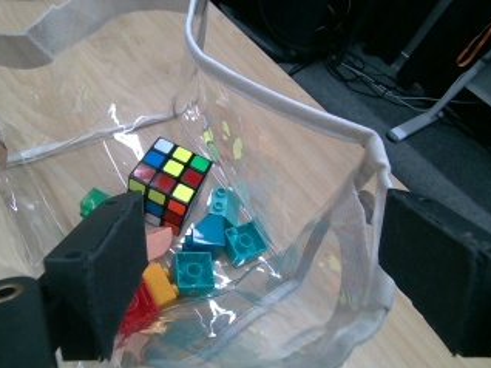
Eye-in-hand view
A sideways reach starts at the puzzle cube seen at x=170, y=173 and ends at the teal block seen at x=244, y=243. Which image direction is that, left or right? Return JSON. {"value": "right"}
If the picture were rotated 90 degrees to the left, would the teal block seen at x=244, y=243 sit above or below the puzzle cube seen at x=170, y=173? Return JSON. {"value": "above"}
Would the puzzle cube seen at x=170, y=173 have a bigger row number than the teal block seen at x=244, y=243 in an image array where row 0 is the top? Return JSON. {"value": "no"}
